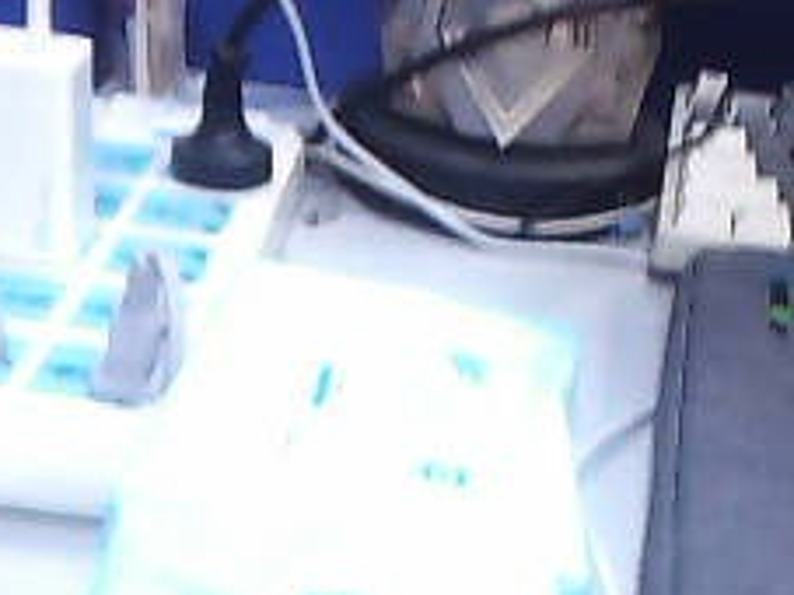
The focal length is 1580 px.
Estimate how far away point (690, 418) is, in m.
0.513
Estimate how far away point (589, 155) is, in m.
0.678
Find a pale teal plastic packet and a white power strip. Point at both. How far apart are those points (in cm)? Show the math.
Pale teal plastic packet: at (334, 533), depth ≈ 38.0 cm
White power strip: at (57, 302), depth ≈ 50.0 cm
Gap in the image plane ≈ 11.9 cm
Depth gap = 50.0 − 38.0 = 12.0 cm
Total distance = √(gap in the image plane² + depth gap²) = √(11.9² + 12.0²) = 16.9 cm
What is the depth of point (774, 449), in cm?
49.9
